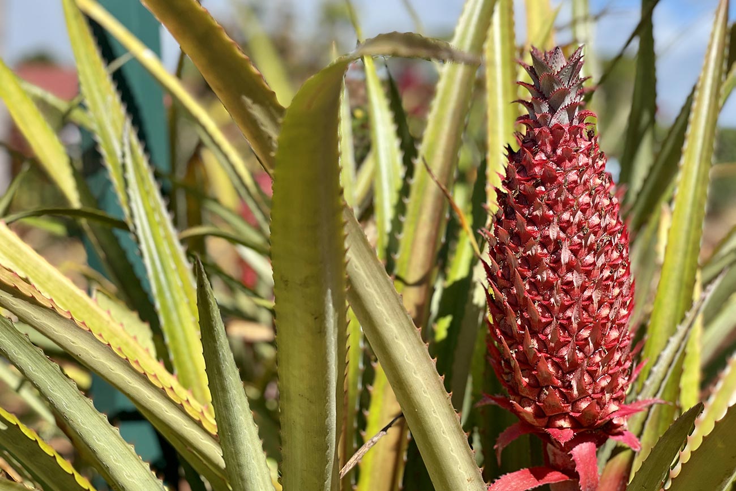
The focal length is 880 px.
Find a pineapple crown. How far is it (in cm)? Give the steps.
Position in the image: (554, 89)
Edge pixels: (551, 127), (558, 46)
Span in the image = sqrt((558 - 551)^2 + (127 - 46)^2) = 81 px
Actual span: about 4.0 cm
Depth = focal length * actual span / span in the image = 880 * 4.0 / 81 = 43.5 cm
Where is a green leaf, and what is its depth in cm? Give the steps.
Position in the image: (165, 269)
Edge pixels: (127, 127), (205, 401)
Span in the image = sqrt((205 - 127)^2 + (401 - 127)^2) = 285 px
Actual span: about 19.1 cm
Depth = focal length * actual span / span in the image = 880 * 19.1 / 285 = 59.0 cm
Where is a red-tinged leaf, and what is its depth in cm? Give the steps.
Position in the image: (634, 408)
Edge pixels: (610, 416), (662, 400)
Span in the image = sqrt((662 - 610)^2 + (416 - 400)^2) = 54 px
Actual span: about 2.8 cm
Depth = focal length * actual span / span in the image = 880 * 2.8 / 54 = 45.6 cm
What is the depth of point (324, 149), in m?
0.333
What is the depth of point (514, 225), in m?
0.435
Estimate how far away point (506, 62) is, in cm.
61.3
